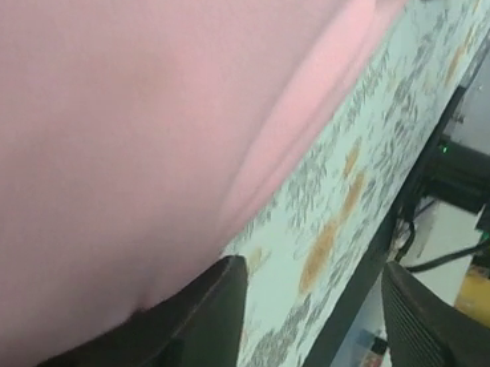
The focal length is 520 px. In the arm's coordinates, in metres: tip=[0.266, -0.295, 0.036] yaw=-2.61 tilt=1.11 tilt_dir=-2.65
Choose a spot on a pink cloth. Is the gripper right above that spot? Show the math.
Pink cloth: pixel (128, 53)
Where the gripper would land: (230, 233)
Gap right in the image ≈ -0.018 m
Gap up in the image ≈ 0.077 m
Image right, in the arm's axes = (cos(yaw), sin(yaw)) = (cos(-2.61), sin(-2.61)) = (-0.862, -0.507)
Image up, in the arm's axes = (-sin(yaw), cos(yaw)) = (0.507, -0.862)
Move = gap right · image right + gap up · image up = -0.018 · (-0.862, -0.507) + 0.077 · (0.507, -0.862) = (0.055, -0.057) m
Goal = tip + move = (0.266, -0.295) + (0.055, -0.057) = (0.321, -0.352) m
Distance to move = √(0.055² + (-0.057)²) = 0.079 m
Lined up (within 0.02 m)? 0.079 ≥ 0.02, so no
